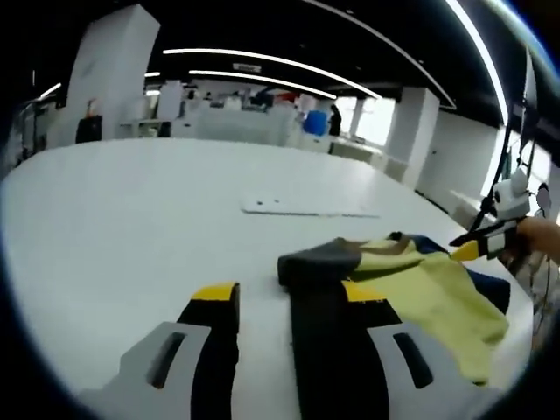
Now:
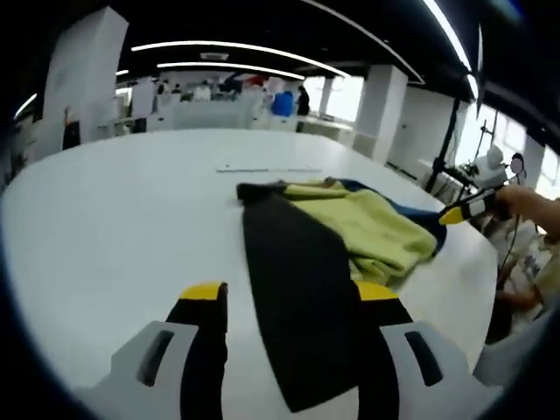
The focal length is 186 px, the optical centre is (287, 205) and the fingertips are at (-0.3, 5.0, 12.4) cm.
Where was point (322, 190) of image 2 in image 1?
[398, 258]
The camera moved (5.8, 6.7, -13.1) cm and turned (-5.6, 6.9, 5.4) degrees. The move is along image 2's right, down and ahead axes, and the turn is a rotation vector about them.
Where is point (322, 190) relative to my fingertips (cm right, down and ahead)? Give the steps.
Match in image 1: (398, 258)
Lens distortion: too large to triangulate
Estimated depth ~ 36.9 cm
Right of the camera = (x - centre x) * depth / focal length = (322 - 287) * 36.9 / 186 = 6.9 cm
Down from the camera = (y - centre y) * depth / focal length = (190 - 205) * 36.9 / 186 = -3.0 cm
Offset = (right, down, depth) - fingertips = (6.9, -3.0, 36.9) - (-0.3, 5.0, 12.4) = (7.2, -8.0, 24.5) cm
Is that point where the fingertips would close? no
